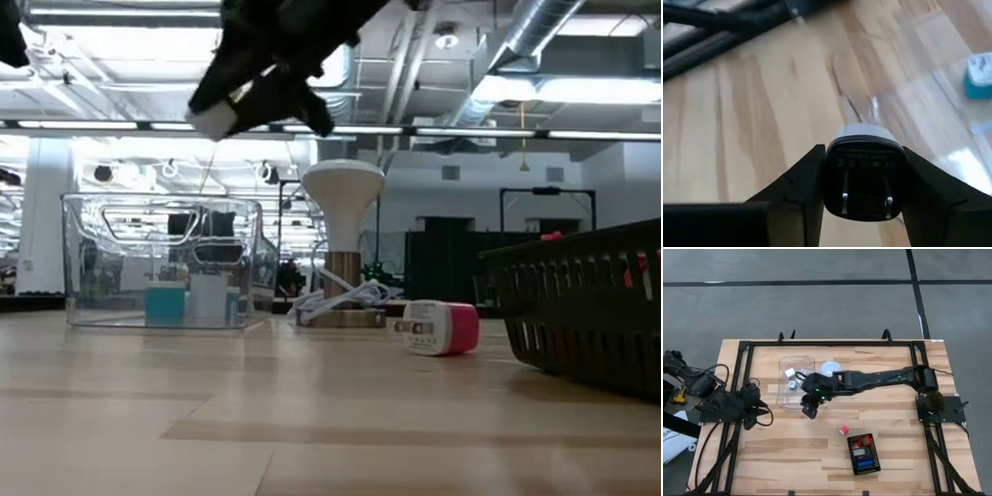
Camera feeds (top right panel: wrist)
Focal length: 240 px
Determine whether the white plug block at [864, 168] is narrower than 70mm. yep
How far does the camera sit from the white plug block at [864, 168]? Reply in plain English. About 80mm.
